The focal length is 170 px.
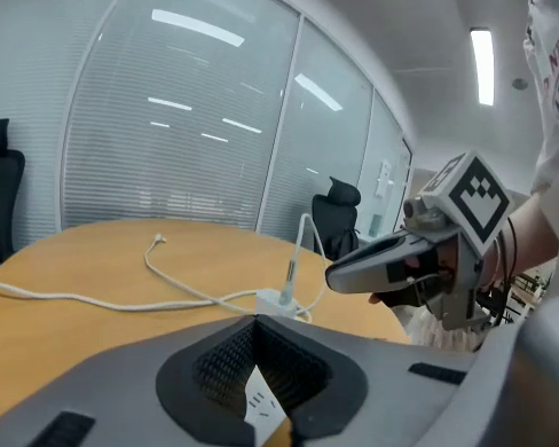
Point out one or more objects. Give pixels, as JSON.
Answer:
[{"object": "strip", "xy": [258, 399]}]

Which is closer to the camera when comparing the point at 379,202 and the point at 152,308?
the point at 152,308

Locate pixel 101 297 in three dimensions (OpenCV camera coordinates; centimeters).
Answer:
(-27.6, 11.6, 17.2)

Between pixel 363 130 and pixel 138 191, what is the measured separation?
186.6cm

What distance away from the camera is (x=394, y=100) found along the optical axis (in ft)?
6.08

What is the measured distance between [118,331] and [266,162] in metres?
1.00

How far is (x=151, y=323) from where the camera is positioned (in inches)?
6.91

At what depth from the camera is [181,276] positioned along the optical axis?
0.32 meters

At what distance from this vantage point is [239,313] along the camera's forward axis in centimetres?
26.1

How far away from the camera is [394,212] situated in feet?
8.82

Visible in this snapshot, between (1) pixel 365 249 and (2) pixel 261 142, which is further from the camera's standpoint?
(2) pixel 261 142

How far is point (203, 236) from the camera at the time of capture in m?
0.61

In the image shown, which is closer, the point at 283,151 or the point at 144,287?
the point at 144,287

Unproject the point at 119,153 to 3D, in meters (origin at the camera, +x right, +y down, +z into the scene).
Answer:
(-0.671, -0.318, 0.528)

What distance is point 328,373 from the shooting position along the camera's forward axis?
5.1cm

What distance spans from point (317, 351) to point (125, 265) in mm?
409

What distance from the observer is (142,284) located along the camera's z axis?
0.24 metres

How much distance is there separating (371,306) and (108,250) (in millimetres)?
676
